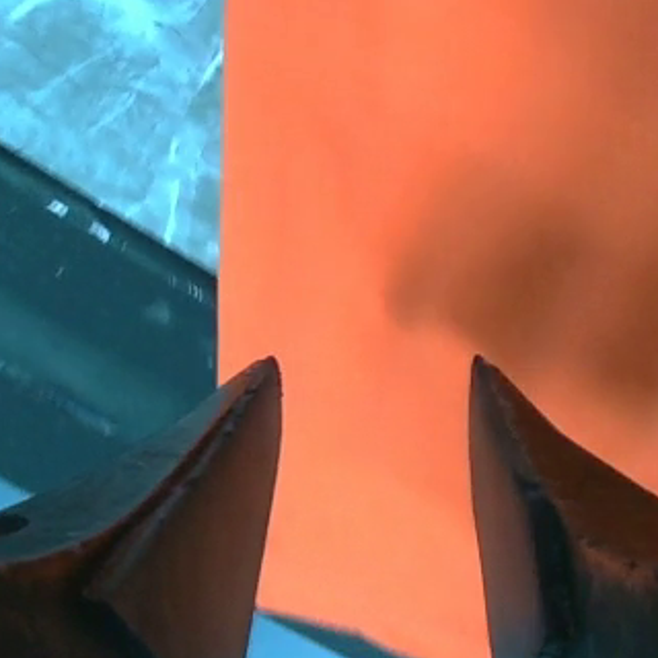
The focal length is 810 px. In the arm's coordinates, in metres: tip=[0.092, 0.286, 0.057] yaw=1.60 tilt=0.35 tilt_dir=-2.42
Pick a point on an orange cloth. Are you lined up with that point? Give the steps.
Orange cloth: at (634, 95)
Where the gripper would land: (414, 278)
Offset right in the picture ≈ 0.039 m
Offset up in the picture ≈ 0.046 m
Picture right, in the arm's axes = (cos(yaw), sin(yaw)) = (cos(1.60), sin(1.60)) = (-0.029, 1.000)
Picture up, in the arm's axes = (-sin(yaw), cos(yaw)) = (-1.000, -0.029)
Move = offset right × picture right + offset up × picture up = 0.039 × (-0.029, 1.000) + 0.046 × (-1.000, -0.029) = (-0.047, 0.038) m
Target = tip + move = (0.092, 0.286) + (-0.047, 0.038) = (0.045, 0.324) m
Length of the move = √((-0.047)² + 0.038²) = 0.060 m
Lined up (within 0.02 m)? 0.060 ≥ 0.02, so no
